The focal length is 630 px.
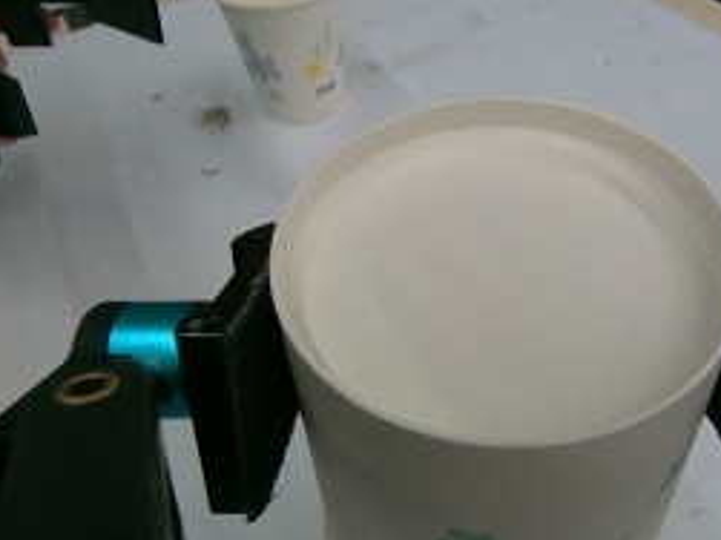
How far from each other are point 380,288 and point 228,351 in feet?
0.071

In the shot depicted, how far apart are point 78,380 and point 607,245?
2.75 inches

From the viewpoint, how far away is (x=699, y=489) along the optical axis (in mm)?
219

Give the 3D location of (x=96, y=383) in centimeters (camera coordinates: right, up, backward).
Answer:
(-3.0, -1.3, -7.6)

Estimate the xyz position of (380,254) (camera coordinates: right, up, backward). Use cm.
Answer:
(0.3, 0.2, -9.0)

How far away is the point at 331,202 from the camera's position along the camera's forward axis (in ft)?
0.324

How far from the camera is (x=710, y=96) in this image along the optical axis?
0.377 meters

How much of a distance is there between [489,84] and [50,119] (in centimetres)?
29.1

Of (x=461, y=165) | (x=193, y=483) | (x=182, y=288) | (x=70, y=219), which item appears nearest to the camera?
(x=461, y=165)

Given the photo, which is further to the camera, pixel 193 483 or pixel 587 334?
pixel 193 483

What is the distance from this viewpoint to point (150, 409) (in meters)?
0.070

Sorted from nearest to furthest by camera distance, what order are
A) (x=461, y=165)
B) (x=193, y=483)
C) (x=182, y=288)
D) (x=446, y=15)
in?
(x=461, y=165)
(x=193, y=483)
(x=182, y=288)
(x=446, y=15)

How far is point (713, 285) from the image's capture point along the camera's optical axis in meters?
0.079

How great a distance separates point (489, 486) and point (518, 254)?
0.033 m

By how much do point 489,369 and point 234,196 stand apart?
30.6 centimetres

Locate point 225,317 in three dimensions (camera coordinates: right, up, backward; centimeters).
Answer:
(-1.7, -0.6, -8.2)

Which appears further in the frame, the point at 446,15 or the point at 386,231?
the point at 446,15

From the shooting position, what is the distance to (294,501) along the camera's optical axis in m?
0.242

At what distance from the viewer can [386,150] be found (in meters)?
0.104

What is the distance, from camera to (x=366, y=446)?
0.075m

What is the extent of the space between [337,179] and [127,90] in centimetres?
40.3

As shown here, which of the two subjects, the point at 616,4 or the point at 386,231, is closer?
the point at 386,231

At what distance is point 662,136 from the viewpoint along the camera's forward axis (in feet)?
1.168
